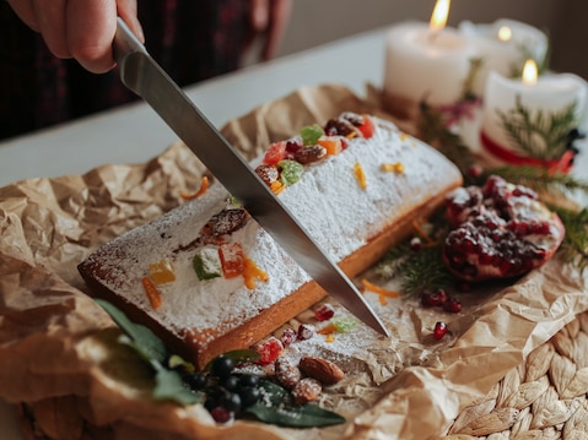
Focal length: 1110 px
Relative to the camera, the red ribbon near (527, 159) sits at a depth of 76.1 centimetres.
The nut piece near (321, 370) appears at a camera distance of 57.7 centimetres.
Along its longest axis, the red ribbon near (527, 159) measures 6.4 centimetres.
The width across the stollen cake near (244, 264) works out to 8.4 centimetres.
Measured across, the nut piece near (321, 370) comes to 1.1 centimetres.
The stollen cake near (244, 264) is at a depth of 59.5 centimetres.
